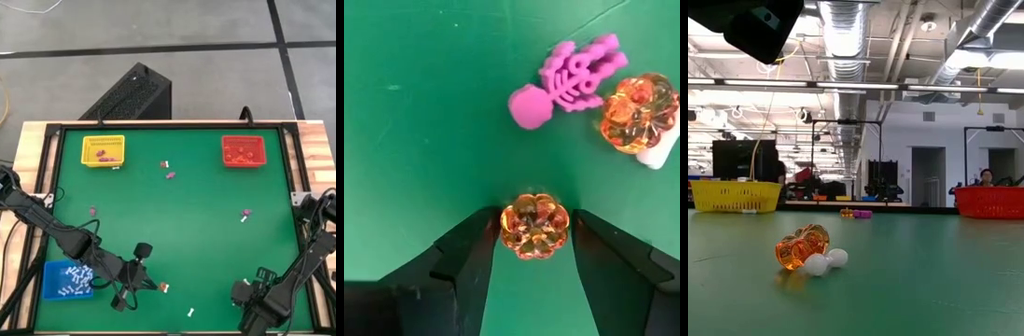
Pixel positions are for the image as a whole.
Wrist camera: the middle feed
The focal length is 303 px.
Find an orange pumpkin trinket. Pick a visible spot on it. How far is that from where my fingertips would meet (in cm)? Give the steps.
Where the fingertips would meet: at (536, 219), depth: about 10.9 cm
Orange pumpkin trinket: at (533, 227), depth: about 9.3 cm
Forward = object depth - fingertip depth = 9.3 - 10.9 = -1.6 cm
Right of the fingertips: about -0.3 cm
Down from the fingertips: about 0.0 cm
Straight-line distance = sqrt(forward^2 + right^2 + down^2) = sqrt((-1.6)^2 + (-0.3)^2 + 0.0^2) = 1.6 cm
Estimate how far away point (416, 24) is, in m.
0.076
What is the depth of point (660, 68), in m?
0.083
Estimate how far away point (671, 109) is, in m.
0.079
